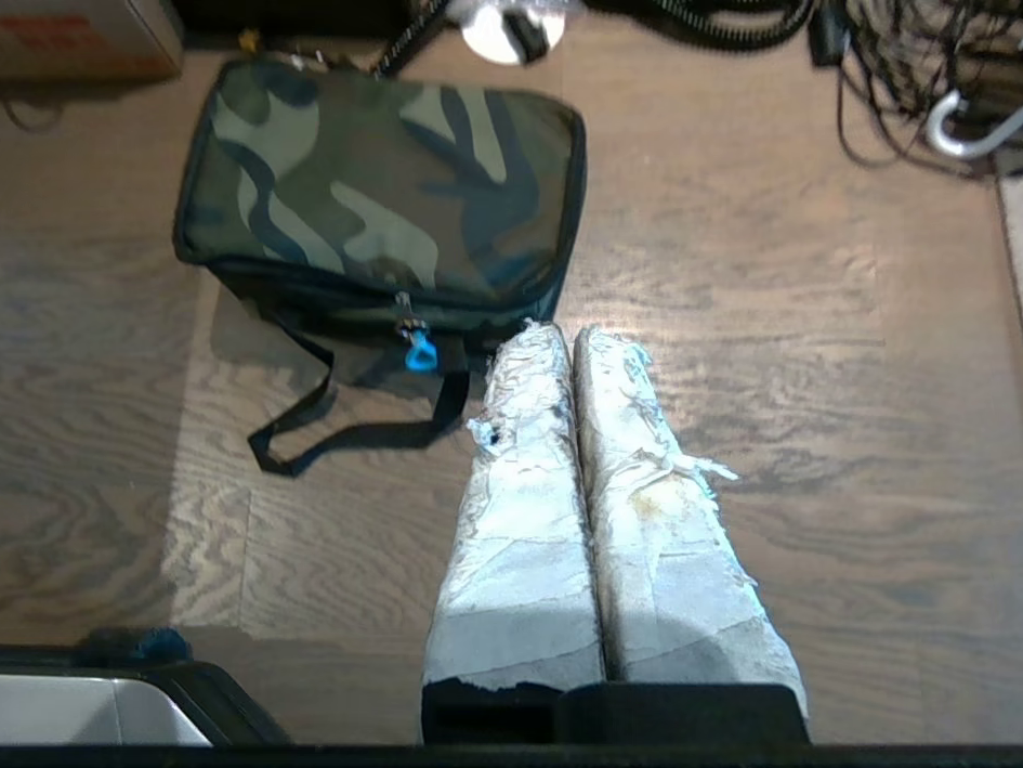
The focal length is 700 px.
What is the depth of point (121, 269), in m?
0.731
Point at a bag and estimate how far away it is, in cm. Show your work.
Location: (378, 215)
Edges: (178, 254), (556, 303)
Apparent size = sqrt((556 - 178)^2 + (303 - 254)^2) = 381 px
Real size: about 30.3 cm
Distance = focal length * real size / apparent size = 700 * 30.3 / 381 = 55.7 cm
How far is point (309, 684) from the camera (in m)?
0.628
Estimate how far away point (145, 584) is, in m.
0.653
